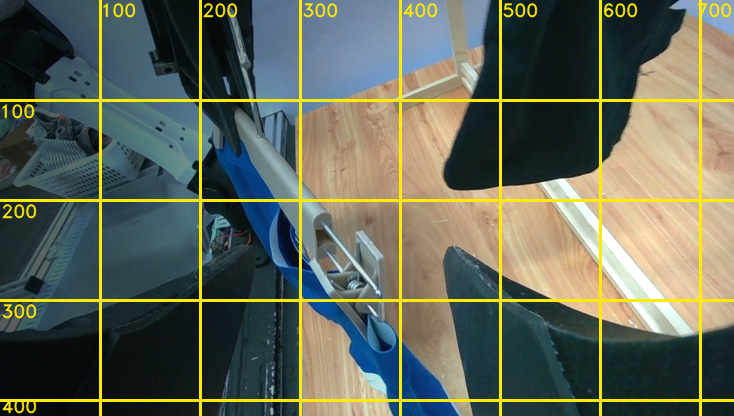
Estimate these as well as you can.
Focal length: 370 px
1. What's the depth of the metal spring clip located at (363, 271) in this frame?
approx. 15.2cm
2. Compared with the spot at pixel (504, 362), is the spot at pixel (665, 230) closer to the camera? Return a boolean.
false
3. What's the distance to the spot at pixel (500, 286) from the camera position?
approx. 9.9cm
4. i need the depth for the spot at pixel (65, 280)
approx. 70.1cm
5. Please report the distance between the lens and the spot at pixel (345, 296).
approx. 15.7cm
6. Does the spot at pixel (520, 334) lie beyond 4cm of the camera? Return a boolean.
true
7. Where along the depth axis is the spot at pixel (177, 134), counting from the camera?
approx. 49.9cm
